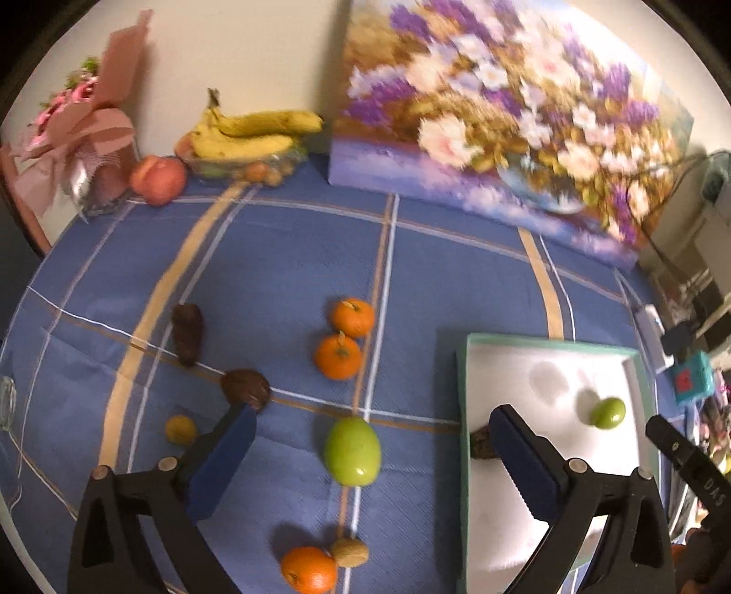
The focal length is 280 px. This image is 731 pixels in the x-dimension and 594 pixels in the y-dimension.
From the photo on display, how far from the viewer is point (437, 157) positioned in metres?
0.32

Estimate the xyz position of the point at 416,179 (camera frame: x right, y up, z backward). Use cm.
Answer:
(6.4, 19.3, -34.5)

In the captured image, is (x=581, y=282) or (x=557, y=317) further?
(x=581, y=282)

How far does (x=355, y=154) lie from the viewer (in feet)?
1.07

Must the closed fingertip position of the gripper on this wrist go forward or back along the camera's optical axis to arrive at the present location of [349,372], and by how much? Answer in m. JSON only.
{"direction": "forward", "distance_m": 0.081}

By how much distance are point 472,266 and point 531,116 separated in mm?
231

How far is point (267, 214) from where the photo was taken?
0.31 meters

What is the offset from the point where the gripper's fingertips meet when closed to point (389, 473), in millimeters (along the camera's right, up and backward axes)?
(15, -80, -60)

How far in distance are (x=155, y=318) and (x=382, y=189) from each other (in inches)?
12.85

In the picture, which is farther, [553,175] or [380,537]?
[553,175]

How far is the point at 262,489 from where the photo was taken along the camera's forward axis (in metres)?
0.17

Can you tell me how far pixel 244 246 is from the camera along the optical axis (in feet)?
0.93

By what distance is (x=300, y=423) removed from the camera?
0.20 meters

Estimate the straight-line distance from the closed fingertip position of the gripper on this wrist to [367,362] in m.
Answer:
0.10

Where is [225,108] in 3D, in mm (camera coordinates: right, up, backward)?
(-234, 345, -311)

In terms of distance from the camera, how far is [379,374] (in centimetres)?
23.1

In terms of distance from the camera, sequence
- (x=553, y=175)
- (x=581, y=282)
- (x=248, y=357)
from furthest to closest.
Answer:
(x=581, y=282), (x=553, y=175), (x=248, y=357)

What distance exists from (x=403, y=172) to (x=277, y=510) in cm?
39.9

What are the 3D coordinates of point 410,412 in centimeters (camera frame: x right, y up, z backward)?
(3.3, -7.4, -21.7)

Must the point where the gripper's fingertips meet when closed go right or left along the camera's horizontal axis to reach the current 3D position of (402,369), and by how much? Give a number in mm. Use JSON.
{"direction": "right", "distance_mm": 28}

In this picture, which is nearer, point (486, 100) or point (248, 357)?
point (248, 357)

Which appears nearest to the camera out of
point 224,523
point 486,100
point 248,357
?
point 224,523

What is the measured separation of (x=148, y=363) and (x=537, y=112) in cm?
52.9

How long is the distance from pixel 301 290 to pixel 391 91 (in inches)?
10.60

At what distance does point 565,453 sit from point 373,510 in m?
0.19

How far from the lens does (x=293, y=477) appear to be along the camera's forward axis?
18.0 cm

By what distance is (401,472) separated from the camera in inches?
7.55
